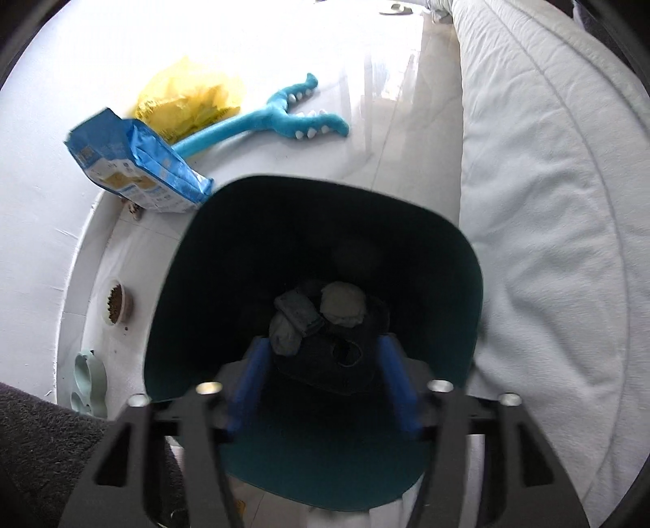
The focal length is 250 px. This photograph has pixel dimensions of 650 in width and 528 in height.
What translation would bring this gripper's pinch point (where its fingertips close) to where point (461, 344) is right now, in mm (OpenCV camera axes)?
(88, 9, 11)

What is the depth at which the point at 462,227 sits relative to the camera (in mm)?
236

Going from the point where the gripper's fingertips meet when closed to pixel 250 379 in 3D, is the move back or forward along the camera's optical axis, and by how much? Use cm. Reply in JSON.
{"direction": "back", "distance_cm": 4.8}

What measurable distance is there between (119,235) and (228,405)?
2.505 feet

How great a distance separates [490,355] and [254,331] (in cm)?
30.4

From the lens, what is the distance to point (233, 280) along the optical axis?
25.7 centimetres

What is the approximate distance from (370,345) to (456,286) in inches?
10.05

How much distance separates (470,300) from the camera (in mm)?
141

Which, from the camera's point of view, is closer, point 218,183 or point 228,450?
point 228,450

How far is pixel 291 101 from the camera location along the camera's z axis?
0.555 metres

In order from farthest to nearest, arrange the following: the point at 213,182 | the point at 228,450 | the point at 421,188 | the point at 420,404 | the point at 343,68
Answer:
1. the point at 343,68
2. the point at 213,182
3. the point at 421,188
4. the point at 228,450
5. the point at 420,404

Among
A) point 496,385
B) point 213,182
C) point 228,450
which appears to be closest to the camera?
point 496,385

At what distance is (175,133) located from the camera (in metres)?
0.525

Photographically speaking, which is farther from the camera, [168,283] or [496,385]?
[168,283]

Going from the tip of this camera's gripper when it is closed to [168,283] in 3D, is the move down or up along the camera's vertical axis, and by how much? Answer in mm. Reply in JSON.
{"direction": "up", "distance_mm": 29}

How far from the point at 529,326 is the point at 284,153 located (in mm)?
566

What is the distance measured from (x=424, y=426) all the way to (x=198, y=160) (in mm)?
717

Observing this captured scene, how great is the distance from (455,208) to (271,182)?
41.4 centimetres

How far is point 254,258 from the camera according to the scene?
27.2 centimetres

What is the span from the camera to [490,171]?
17.3 centimetres

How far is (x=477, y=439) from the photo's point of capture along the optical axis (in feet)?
0.303

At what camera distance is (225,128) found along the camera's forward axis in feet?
1.679

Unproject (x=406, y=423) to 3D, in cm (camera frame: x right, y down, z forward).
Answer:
(2.8, 5.0, 7.0)

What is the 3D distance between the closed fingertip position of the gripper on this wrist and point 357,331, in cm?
27.4

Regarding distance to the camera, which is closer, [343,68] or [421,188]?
[421,188]

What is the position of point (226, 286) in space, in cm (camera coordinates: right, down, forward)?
(-10.3, 1.3, 24.7)

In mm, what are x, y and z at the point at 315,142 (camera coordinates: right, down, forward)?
(-21, -306, 524)
